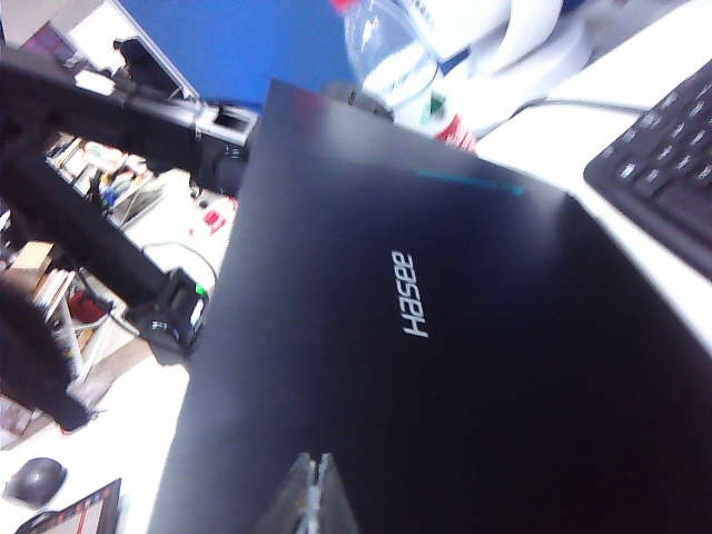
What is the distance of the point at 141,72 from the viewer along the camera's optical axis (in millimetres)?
3429

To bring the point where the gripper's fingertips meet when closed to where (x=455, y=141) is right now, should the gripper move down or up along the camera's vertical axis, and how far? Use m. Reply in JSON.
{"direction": "up", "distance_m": 0.144}

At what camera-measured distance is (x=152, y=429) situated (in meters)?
0.60

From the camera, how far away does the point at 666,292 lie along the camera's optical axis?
0.992 ft

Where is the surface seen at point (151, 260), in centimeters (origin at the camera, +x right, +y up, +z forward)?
(-22.6, 0.5, 54.6)

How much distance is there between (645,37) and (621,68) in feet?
0.16

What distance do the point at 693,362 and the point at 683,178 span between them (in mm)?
136

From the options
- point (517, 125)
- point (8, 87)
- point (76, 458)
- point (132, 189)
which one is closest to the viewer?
point (8, 87)

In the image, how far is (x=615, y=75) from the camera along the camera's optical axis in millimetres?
477

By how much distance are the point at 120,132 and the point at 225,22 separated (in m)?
0.35

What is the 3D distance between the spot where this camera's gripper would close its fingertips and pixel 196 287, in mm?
522

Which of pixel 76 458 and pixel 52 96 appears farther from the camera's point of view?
pixel 76 458

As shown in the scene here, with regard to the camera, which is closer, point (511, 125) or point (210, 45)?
point (511, 125)

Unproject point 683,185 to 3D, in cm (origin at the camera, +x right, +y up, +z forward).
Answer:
(20.3, 5.1, 32.2)

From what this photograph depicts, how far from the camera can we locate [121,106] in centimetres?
39.6

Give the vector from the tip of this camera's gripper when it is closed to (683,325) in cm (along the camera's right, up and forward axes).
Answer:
(18.1, 0.5, 17.7)

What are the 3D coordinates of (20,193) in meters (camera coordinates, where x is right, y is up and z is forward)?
(-0.305, 0.064, 0.453)

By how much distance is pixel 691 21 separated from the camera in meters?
0.46

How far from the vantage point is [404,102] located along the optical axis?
413mm

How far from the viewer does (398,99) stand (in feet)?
1.35

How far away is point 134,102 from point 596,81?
41.7 centimetres

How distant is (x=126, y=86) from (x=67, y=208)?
0.14m

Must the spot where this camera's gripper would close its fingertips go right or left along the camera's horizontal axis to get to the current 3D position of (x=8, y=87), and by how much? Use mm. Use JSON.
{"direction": "left", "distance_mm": 265}

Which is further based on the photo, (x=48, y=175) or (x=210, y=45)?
(x=210, y=45)

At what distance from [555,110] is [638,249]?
0.707 ft

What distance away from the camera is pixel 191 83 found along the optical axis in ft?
2.40

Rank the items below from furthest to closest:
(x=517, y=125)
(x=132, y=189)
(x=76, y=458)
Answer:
(x=132, y=189), (x=76, y=458), (x=517, y=125)
